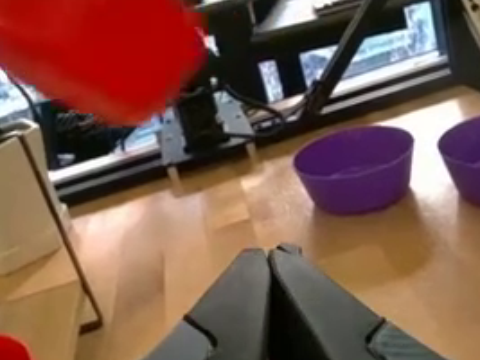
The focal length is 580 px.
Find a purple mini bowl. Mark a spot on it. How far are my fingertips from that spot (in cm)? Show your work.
Where the fingertips would meet: at (268, 271), depth ≈ 11.0 cm
Purple mini bowl: at (362, 146), depth ≈ 61.6 cm
Forward = object depth - fingertip depth = 61.6 - 11.0 = 50.6 cm
Right of the fingertips ≈ 14.6 cm
Down from the fingertips ≈ -4.3 cm
Distance = √(forward² + right² + down²) = √(50.6² + 14.6² + (-4.3)²) = 52.8 cm
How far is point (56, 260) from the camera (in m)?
0.63
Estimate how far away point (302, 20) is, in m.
1.12
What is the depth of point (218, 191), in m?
0.69
